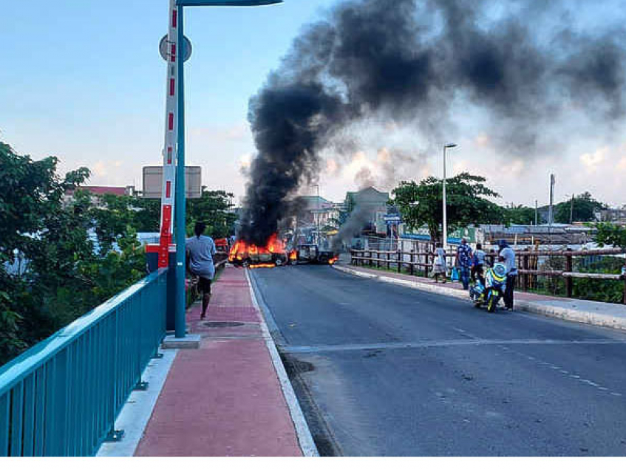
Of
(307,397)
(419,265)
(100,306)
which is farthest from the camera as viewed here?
(419,265)

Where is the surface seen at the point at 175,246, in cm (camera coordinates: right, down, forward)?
(-186, 16, 943)

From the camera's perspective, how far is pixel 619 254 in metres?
15.5

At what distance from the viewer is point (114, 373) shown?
4.85m

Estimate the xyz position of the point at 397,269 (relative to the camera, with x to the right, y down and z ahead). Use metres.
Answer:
(4.25, 1.75, 34.88)

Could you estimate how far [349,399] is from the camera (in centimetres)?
651

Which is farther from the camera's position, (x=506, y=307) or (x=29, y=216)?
(x=506, y=307)

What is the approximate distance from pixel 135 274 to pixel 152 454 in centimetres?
920

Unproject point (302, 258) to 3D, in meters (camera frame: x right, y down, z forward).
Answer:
(-0.70, 1.67, 47.42)

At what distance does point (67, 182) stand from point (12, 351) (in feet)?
11.1

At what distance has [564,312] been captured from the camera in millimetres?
12858

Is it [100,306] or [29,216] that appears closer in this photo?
[100,306]

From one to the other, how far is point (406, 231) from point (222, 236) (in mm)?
15488

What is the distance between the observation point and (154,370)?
24.2 feet

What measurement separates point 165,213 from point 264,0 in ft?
9.99

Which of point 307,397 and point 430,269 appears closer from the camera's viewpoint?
point 307,397

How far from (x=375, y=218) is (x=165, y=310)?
67017 millimetres

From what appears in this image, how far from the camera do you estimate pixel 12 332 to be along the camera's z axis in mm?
8564

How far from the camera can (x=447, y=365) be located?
801 centimetres

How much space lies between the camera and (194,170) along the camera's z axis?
971cm

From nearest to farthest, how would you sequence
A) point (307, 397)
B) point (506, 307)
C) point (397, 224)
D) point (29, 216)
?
1. point (307, 397)
2. point (29, 216)
3. point (506, 307)
4. point (397, 224)

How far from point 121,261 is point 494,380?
8.06m

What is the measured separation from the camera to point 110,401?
15.4 feet
